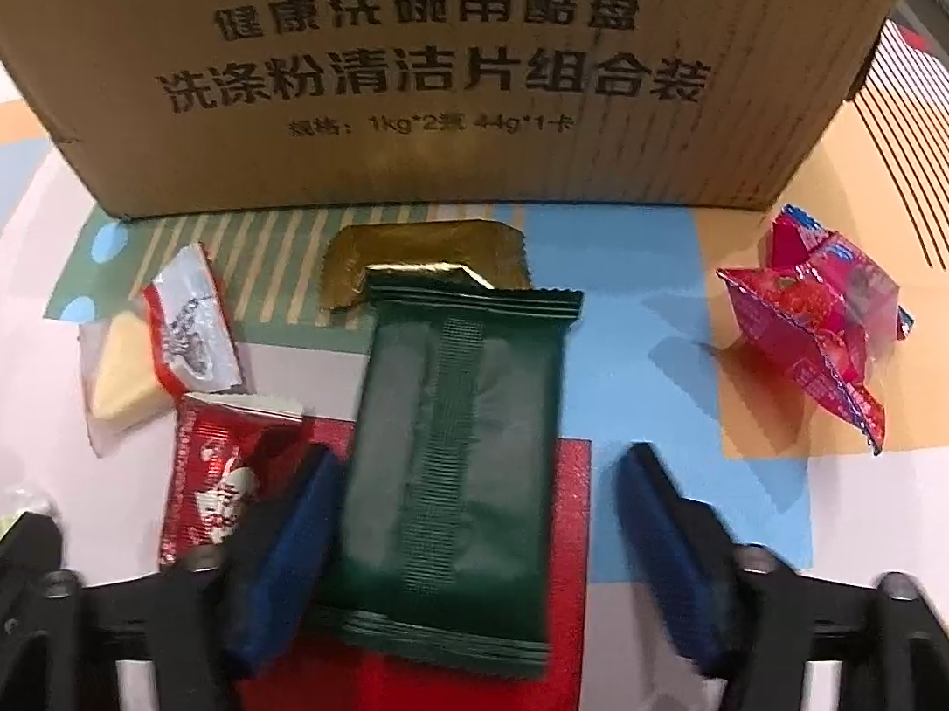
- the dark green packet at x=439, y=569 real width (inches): 2
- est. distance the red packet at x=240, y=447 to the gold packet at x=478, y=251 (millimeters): 78
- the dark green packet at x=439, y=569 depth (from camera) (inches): 4
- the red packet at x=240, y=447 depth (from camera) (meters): 0.11
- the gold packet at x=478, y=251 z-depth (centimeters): 14
